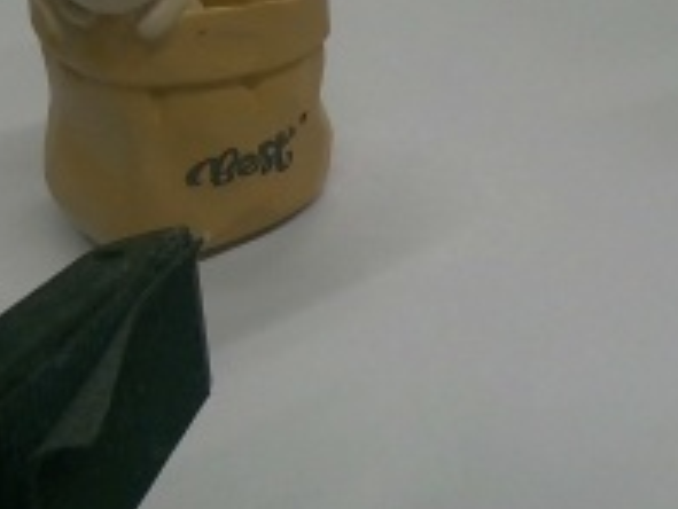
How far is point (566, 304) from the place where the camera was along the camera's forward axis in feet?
0.727

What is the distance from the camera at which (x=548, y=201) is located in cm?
26.0

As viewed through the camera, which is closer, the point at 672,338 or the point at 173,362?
the point at 173,362

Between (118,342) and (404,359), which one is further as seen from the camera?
(404,359)

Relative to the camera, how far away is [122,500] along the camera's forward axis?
0.079 meters

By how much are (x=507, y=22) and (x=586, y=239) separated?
0.556 ft

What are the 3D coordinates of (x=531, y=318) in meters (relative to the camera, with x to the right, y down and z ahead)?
(0.058, 0.019, 0.218)

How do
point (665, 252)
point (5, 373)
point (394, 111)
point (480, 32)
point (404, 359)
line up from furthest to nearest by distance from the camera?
1. point (480, 32)
2. point (394, 111)
3. point (665, 252)
4. point (404, 359)
5. point (5, 373)

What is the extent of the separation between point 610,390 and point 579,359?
1.3cm

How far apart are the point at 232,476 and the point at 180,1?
0.112 m

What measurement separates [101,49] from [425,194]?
0.116m

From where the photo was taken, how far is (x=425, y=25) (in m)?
0.363

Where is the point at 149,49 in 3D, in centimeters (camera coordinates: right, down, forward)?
(-4.4, -4.9, 18.7)

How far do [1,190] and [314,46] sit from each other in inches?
4.53

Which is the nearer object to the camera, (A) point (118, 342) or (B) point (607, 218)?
(A) point (118, 342)

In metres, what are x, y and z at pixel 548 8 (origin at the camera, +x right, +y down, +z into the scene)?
(0.113, -0.133, 0.385)

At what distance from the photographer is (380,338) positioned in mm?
212

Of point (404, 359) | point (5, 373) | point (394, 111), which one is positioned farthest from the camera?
point (394, 111)

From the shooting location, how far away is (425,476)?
0.179 metres

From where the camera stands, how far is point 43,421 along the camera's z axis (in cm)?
6.9

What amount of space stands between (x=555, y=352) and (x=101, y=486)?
0.156 m

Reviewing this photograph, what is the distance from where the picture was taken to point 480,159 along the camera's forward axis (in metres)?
0.277

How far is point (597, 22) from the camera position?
376 mm
